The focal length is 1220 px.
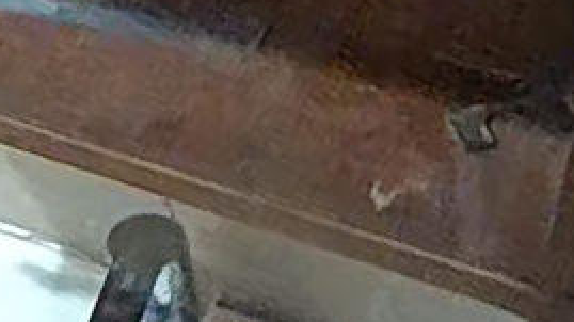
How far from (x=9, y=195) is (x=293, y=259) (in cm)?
32.6

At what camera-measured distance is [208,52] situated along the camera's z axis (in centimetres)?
61.6

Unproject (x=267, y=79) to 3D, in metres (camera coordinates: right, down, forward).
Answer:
(-0.009, -0.040, 0.605)

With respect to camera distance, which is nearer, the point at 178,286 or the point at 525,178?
the point at 525,178

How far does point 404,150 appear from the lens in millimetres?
568

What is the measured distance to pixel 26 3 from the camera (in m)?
0.623

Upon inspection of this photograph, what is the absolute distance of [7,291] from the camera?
0.893 metres

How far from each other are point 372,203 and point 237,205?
59mm

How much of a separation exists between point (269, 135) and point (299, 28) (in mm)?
76

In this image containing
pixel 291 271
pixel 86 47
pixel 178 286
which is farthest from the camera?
pixel 291 271

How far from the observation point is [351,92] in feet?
1.970

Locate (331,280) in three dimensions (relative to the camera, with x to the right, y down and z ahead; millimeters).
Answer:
(30, 81, 834)

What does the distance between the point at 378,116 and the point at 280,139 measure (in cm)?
5.0

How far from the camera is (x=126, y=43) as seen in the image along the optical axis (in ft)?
2.015

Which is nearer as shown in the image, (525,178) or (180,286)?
(525,178)

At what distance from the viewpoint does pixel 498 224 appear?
0.529 metres

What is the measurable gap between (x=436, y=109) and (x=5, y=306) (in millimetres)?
429

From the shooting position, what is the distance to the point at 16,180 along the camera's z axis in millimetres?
1057

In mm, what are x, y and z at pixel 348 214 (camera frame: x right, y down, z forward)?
(27, 23, 540)

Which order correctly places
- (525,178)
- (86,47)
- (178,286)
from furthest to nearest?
(178,286), (86,47), (525,178)

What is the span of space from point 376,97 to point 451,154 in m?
0.055

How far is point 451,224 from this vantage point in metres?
0.531
